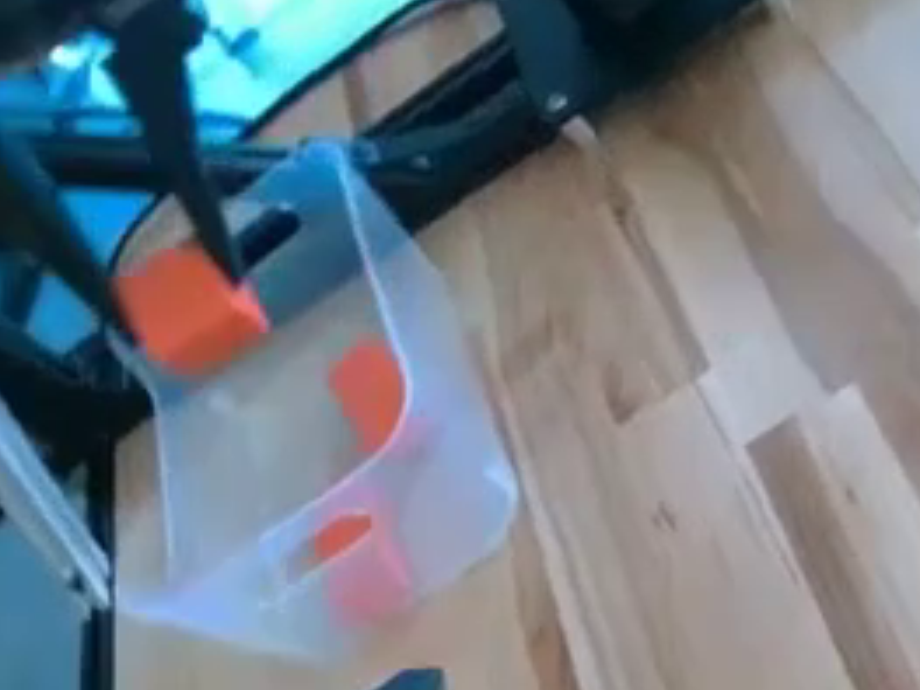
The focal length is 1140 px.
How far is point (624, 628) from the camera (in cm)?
40.2
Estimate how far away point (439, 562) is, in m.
0.441
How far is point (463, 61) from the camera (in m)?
0.581
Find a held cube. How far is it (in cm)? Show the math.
Pixel: (204, 309)
Endpoints: (153, 254), (225, 362)
Apparent size = sqrt((225 - 153)^2 + (362 - 254)^2) = 130 px
Physical size: about 3.8 cm
Distance from the camera = focal length * physical size / apparent size = 1140 * 3.8 / 130 = 33.3 cm
